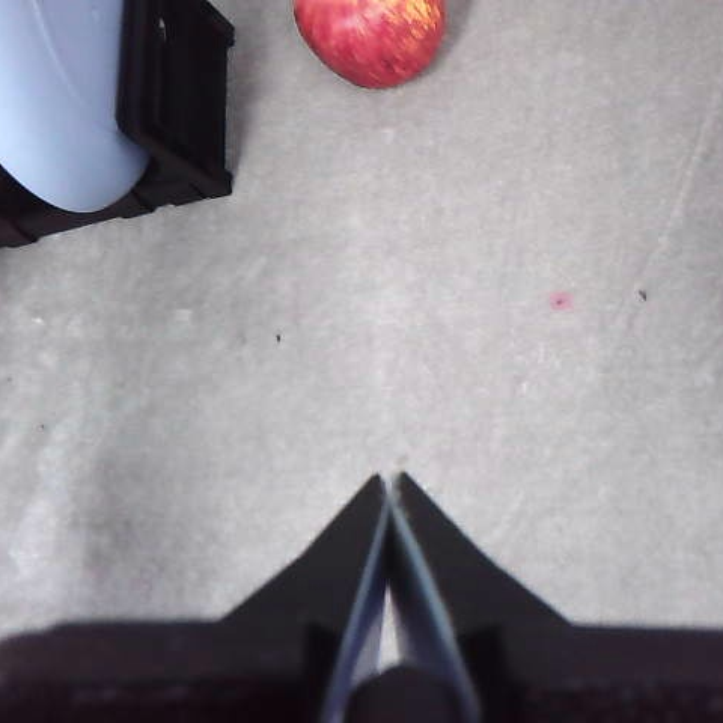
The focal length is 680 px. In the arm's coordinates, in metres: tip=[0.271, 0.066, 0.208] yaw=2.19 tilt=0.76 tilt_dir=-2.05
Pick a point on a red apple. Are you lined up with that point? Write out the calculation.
Red apple: pixel (375, 44)
Going straight down, the gripper lands at: (561, 533)
Gap right in the image ~ -0.067 m
Gap up in the image ~ 0.235 m
Image right, in the arm's axes = (cos(yaw), sin(yaw)) = (cos(2.19), sin(2.19)) = (-0.580, 0.814)
Image up, in the arm's axes = (-sin(yaw), cos(yaw)) = (-0.814, -0.580)
Move = gap right * image right + gap up * image up = -0.067 * (-0.580, 0.814) + 0.235 * (-0.814, -0.580) = (-0.152, -0.191) m
New position = tip + move = (0.271, 0.066) + (-0.152, -0.191) = (0.119, -0.125) m
Length of the move = sqrt((-0.152)**2 + (-0.191)**2) = 0.244 m
Lined up (within 0.02 m)? 0.244 >= 0.02, so no
